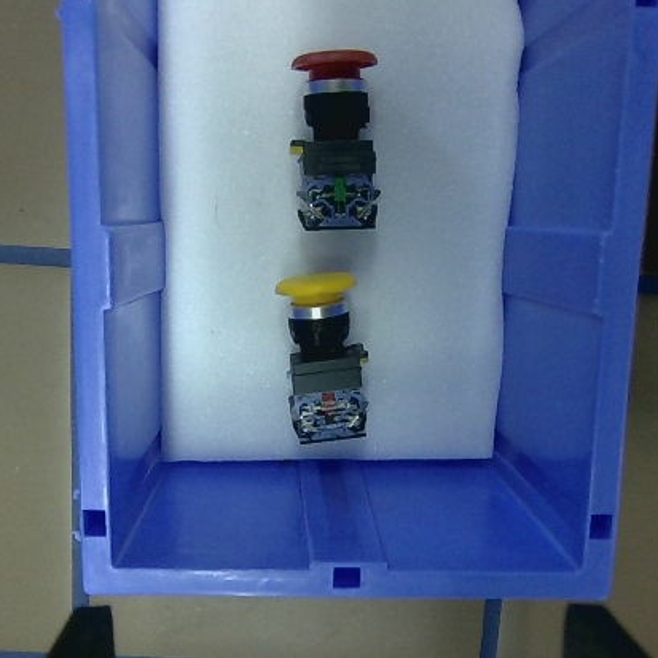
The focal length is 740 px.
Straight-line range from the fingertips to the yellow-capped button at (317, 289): 20 cm.
